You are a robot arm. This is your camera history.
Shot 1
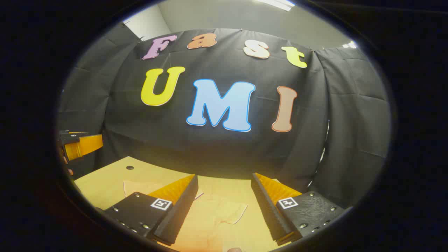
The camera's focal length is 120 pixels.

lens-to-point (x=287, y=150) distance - 645 mm
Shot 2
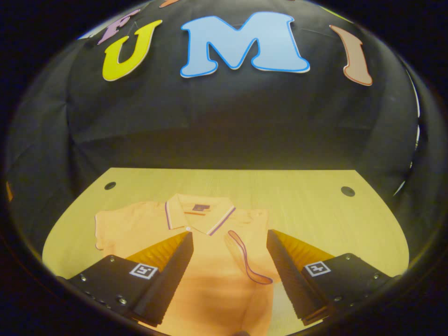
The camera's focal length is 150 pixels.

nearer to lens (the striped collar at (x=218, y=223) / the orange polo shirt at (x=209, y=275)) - the orange polo shirt
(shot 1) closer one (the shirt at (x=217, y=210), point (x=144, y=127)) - the shirt at (x=217, y=210)
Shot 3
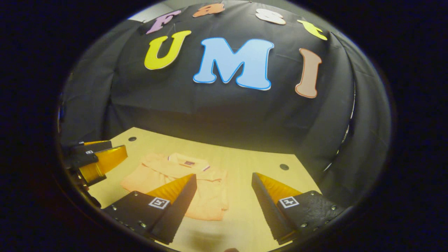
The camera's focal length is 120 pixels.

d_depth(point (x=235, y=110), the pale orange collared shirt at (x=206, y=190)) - 206 mm
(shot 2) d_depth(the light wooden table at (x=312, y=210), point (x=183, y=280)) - 133 mm
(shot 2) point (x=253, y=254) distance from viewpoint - 219 mm
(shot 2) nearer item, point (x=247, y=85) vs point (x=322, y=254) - point (x=322, y=254)
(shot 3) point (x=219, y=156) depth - 514 mm
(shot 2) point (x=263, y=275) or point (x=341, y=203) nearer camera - point (x=263, y=275)
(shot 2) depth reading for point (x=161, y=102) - 393 mm
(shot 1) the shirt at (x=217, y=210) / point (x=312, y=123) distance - 780 mm
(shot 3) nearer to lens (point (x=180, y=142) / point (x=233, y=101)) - point (x=233, y=101)
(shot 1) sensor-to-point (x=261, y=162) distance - 652 mm
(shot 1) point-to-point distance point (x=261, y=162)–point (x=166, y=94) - 739 mm
